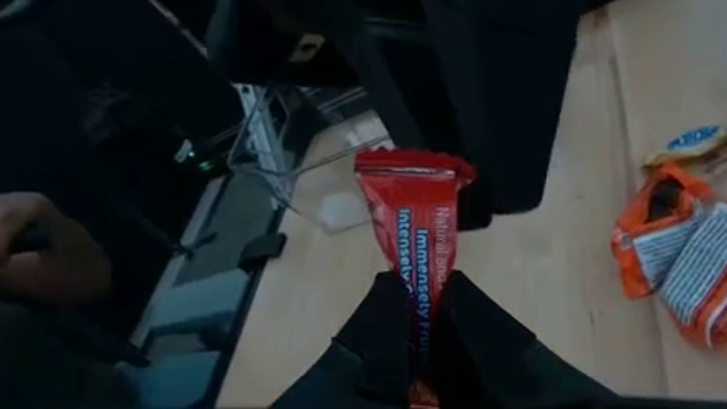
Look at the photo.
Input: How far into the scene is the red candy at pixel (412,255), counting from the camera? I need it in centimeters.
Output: The camera is 10.0 centimeters from the red candy at pixel (412,255).
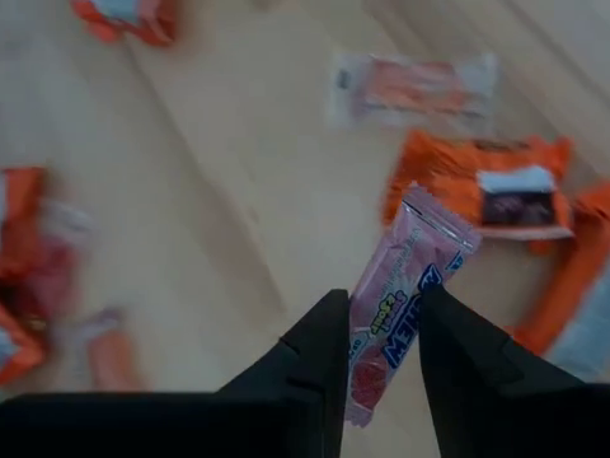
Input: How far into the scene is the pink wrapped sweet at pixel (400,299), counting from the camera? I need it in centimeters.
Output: The camera is 10.6 centimeters from the pink wrapped sweet at pixel (400,299).
